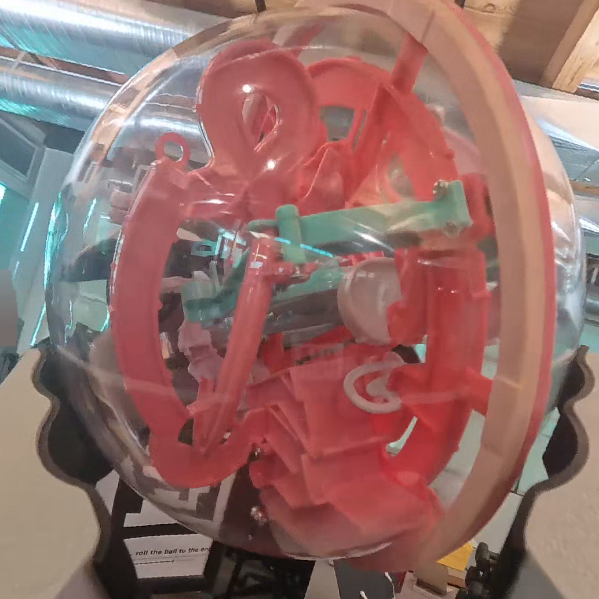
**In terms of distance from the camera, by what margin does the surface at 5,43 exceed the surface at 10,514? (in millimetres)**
around 3328 mm

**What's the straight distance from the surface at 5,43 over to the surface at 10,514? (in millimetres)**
around 4148 mm

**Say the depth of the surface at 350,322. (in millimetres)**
around 94 mm

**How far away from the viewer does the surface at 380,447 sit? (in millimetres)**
around 93 mm

